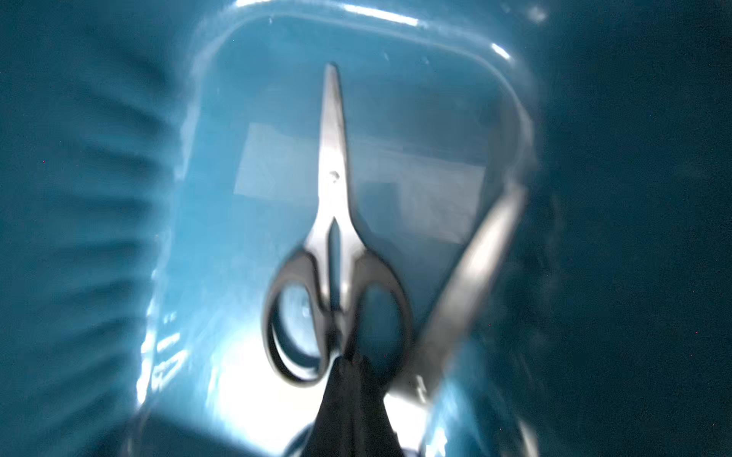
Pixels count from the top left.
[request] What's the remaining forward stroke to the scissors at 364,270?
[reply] The scissors at 364,270: 18 mm.
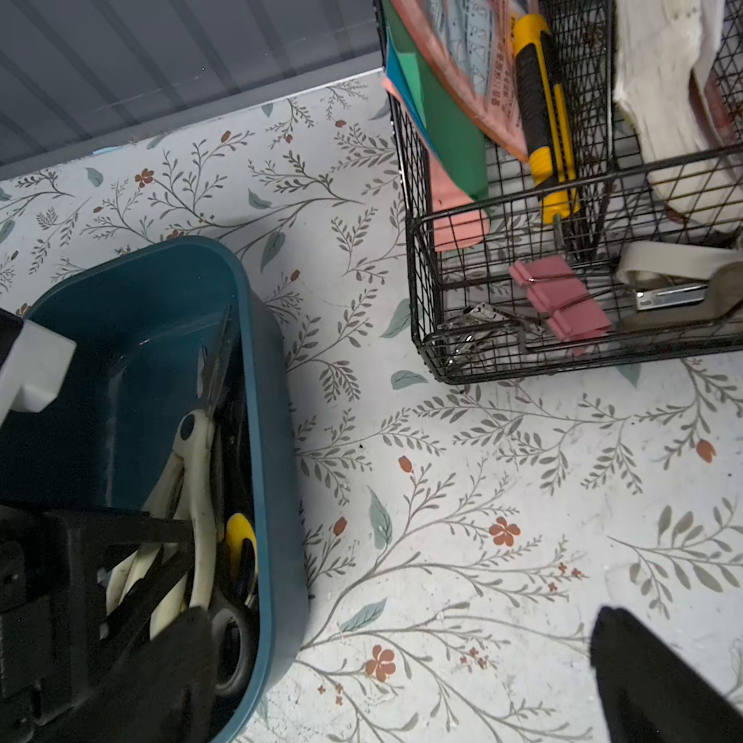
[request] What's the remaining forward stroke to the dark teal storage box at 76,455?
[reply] The dark teal storage box at 76,455: 170 mm.
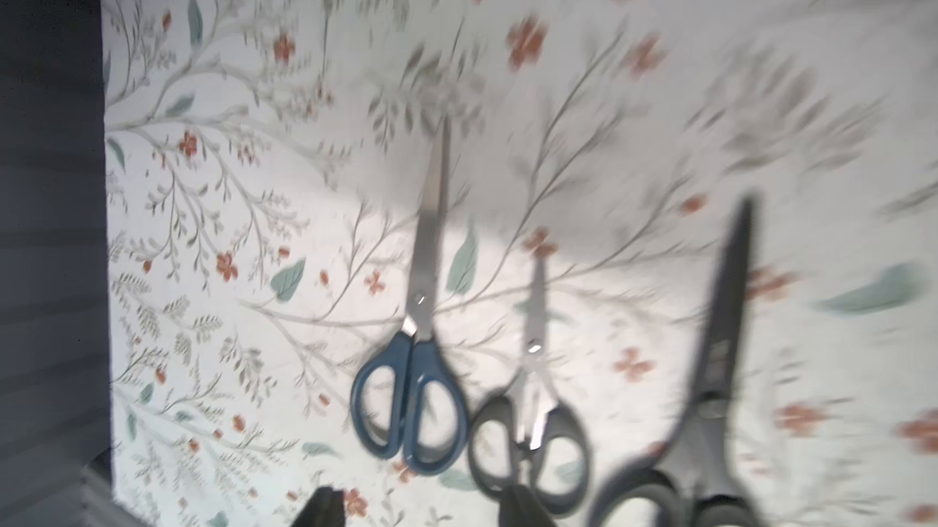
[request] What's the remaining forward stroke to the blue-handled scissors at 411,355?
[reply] The blue-handled scissors at 411,355: 101 mm.
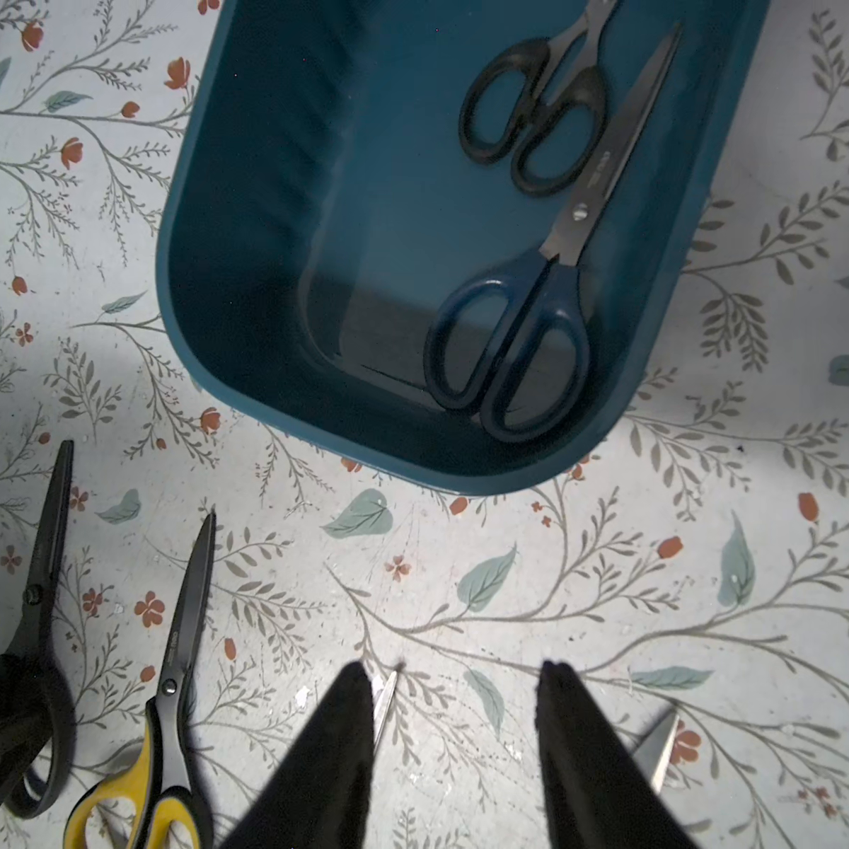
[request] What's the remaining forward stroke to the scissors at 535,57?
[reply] The scissors at 535,57: 175 mm.
